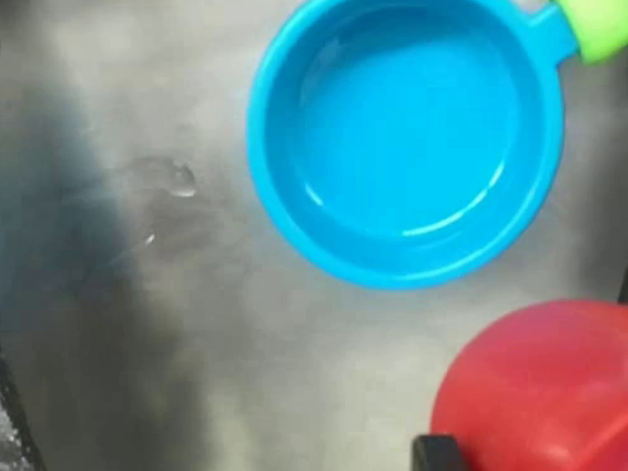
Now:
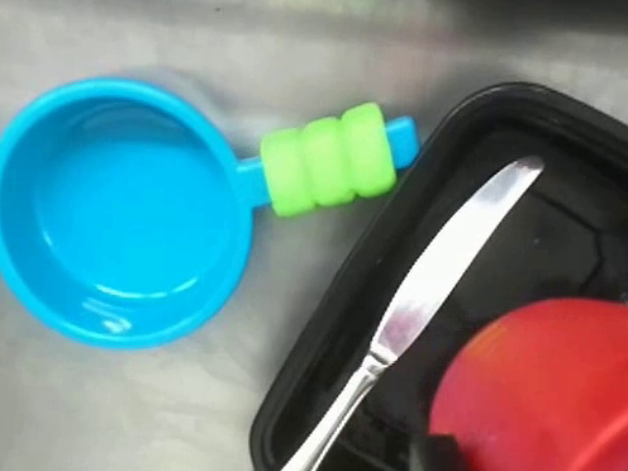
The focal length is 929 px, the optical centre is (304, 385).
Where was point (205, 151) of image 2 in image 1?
[479, 24]
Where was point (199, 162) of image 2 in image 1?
[470, 46]
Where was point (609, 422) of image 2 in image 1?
moved
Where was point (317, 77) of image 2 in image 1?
out of view
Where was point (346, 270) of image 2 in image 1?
out of view
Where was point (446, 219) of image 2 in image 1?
out of view
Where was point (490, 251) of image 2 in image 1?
out of view
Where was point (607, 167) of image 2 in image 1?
out of view
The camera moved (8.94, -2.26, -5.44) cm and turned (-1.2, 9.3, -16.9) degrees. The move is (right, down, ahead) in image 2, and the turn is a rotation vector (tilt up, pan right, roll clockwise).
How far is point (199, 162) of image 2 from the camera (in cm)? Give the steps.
Same point in image 1: (470, 46)
Lens distortion: small
With the camera's turn undone = (470, 46) rotated by (1.2, -9.3, 16.9) degrees = (412, 73)
Disparity in x = 412 − 199 = 213 px
Pixels from centre = 412 − 304 = 108 px
Depth = (focal length × move right − pixels from centre × move ahead) ÷ disparity = (929 × 8.94 − 108 × (-5.44)) ÷ 213 = (8305.26 − (-587.52)) ÷ 213 = 8892.78 ÷ 213 = 41.8 cm
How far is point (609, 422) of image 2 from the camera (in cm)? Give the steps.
Same point in image 1: it moved, so can't triangulate
Depth by eye ≈ 13.0 cm
